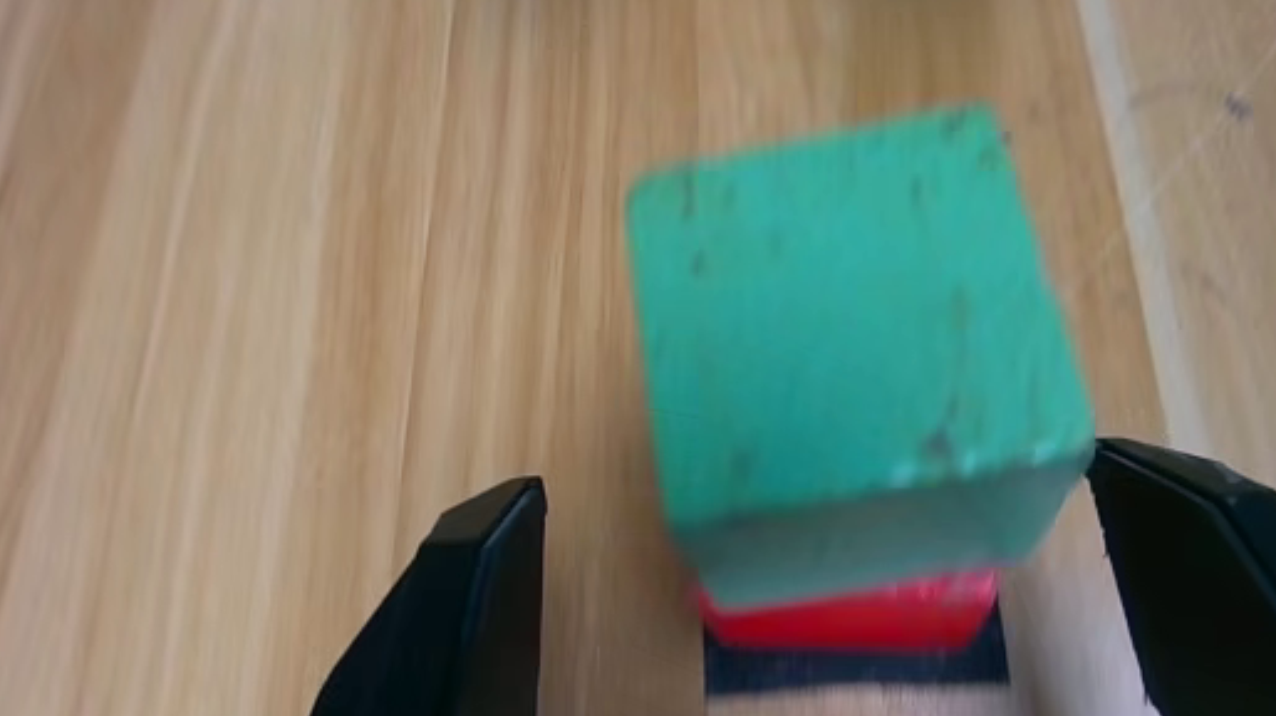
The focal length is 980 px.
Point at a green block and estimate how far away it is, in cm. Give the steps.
Pixel: (873, 417)
Opposite edges: (650, 403), (1058, 320)
Apparent size = √((1058 - 650)² + (403 - 320)²) = 416 px
Real size ≈ 4.0 cm
Depth = focal length × real size / apparent size = 980 × 4.0 / 416 = 9.4 cm
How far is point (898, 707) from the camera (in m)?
0.157
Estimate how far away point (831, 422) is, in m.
0.092
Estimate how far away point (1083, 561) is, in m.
0.161
